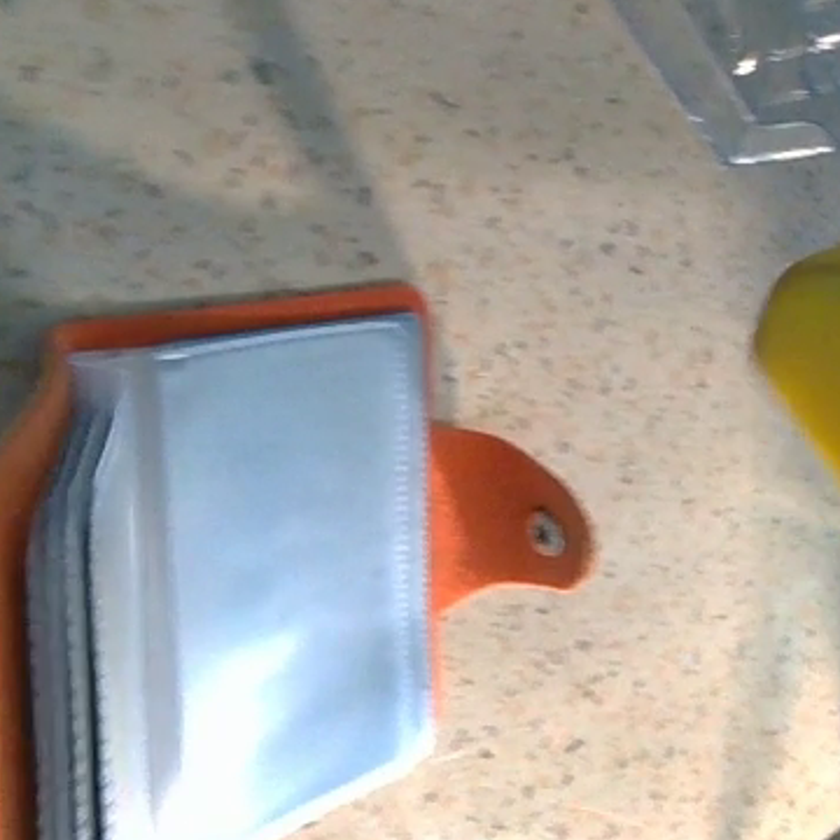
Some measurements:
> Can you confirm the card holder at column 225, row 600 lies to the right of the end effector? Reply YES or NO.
NO
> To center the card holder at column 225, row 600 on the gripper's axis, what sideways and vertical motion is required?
left 43 millimetres, down 33 millimetres
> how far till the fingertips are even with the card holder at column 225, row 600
51 millimetres
